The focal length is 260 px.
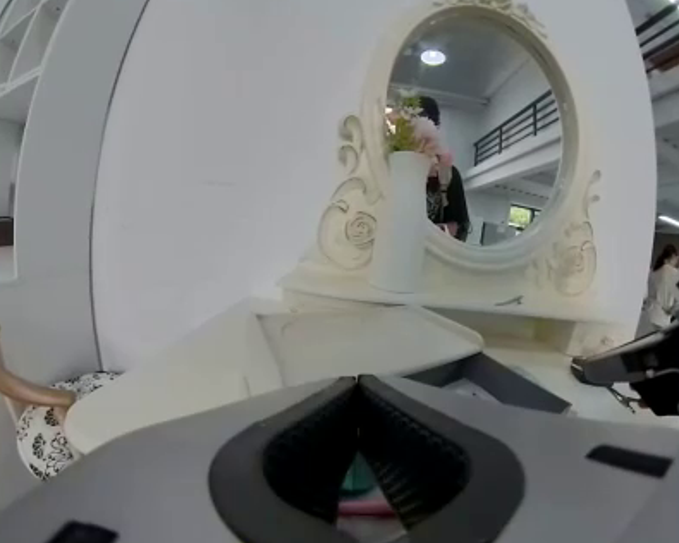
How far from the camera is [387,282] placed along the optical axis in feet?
1.416

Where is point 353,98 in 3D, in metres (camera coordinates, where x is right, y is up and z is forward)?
(0.024, 0.356, 0.470)

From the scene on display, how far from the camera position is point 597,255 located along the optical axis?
46.1 centimetres

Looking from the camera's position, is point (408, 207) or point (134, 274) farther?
point (134, 274)

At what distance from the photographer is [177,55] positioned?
514mm

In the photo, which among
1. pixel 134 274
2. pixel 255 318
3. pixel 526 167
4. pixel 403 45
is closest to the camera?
pixel 255 318

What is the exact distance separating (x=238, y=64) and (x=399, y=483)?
0.754 meters

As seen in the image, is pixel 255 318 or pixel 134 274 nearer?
pixel 255 318

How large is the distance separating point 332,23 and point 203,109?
0.364 meters

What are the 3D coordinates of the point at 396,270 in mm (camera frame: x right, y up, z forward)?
(95, 1, 429)

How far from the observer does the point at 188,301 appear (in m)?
0.606

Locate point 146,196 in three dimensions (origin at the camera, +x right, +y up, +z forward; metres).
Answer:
(-0.504, 0.188, 0.582)

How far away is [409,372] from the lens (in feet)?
0.741

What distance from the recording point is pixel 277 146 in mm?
513

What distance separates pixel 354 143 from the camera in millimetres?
478

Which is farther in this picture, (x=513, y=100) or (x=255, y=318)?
(x=513, y=100)

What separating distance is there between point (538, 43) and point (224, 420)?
85.2 centimetres

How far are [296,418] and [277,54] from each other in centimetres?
68.8

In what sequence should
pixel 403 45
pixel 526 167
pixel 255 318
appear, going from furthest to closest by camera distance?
pixel 526 167 → pixel 403 45 → pixel 255 318

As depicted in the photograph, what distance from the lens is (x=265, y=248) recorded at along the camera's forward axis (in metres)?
0.551

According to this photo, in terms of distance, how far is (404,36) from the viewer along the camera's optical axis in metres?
0.423

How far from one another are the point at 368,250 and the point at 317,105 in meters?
0.324

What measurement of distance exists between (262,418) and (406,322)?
282 mm
